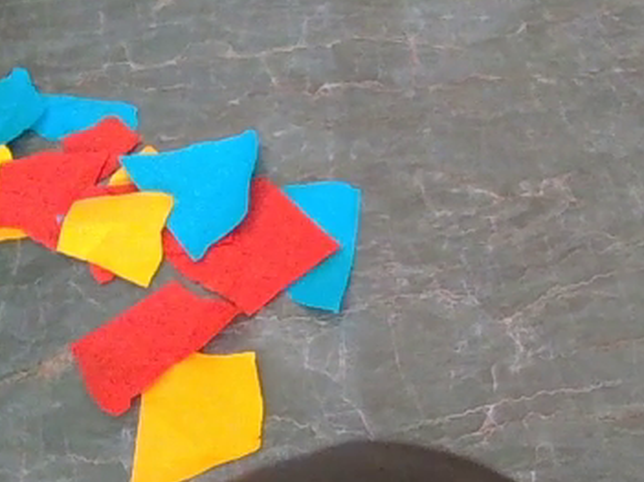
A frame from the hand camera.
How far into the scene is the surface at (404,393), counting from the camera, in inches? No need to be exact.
Estimated at 12 in.
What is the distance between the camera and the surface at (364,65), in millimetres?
Approximately 430 mm.
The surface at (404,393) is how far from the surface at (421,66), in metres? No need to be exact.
I get 0.21 m.
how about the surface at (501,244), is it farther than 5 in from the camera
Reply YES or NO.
YES
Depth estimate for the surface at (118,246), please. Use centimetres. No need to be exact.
The depth is 37 cm.
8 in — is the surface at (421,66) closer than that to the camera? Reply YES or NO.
NO
